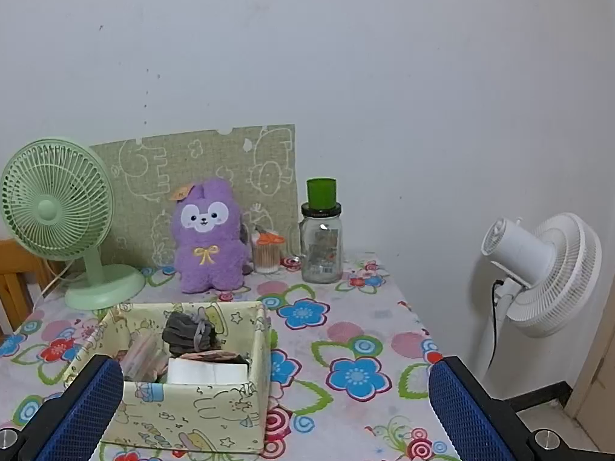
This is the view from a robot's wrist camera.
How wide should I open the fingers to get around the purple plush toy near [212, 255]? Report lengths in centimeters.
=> Approximately 12.2 centimeters.
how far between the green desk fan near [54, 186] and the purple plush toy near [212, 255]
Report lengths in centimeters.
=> I get 30.1 centimeters.
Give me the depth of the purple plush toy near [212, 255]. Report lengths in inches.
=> Maybe 26.1 inches.
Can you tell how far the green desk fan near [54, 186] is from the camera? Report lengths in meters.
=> 0.507 meters, roughly.
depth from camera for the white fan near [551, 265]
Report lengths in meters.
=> Looks like 0.622 meters.
